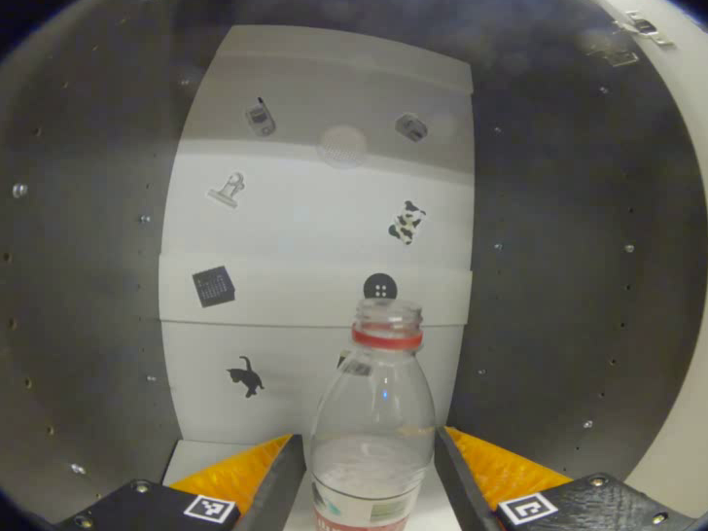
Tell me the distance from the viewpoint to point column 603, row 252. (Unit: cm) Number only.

19

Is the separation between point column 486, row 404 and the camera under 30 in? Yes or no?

yes

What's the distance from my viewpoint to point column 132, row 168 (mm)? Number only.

189

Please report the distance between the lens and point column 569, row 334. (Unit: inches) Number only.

8

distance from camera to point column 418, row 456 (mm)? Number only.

118

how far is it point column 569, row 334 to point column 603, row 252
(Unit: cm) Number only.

9

